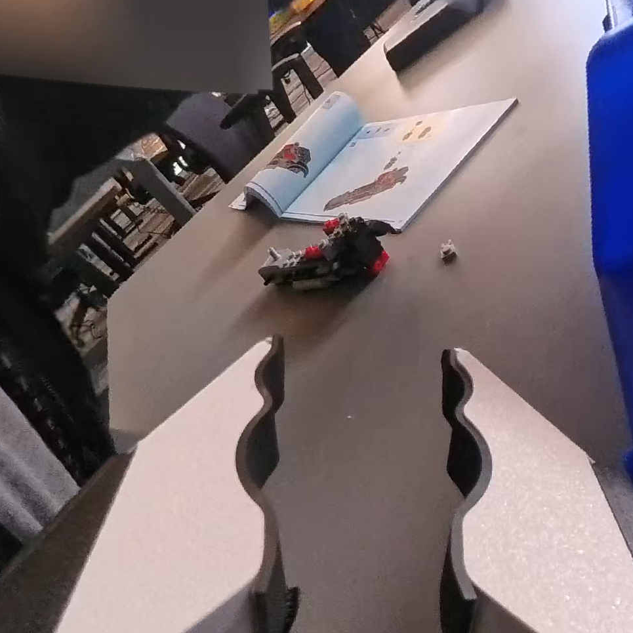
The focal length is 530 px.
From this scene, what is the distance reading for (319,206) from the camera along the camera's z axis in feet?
1.555

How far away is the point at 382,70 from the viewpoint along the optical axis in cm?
65.3

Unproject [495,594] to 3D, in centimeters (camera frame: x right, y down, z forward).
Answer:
(2.4, 3.8, 6.3)

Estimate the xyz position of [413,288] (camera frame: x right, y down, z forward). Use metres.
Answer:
(0.056, -0.012, 0.296)

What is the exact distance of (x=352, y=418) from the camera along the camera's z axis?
0.818 ft

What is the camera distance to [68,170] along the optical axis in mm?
418

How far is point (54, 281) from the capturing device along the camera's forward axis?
111.90 inches

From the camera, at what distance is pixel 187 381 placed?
0.403 metres

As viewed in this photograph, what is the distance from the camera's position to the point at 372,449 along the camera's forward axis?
22.6cm

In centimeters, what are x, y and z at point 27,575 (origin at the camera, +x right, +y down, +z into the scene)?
(-3.9, 3.6, 7.1)

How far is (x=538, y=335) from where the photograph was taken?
0.692 ft

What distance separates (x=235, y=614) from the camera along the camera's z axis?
0.210 feet
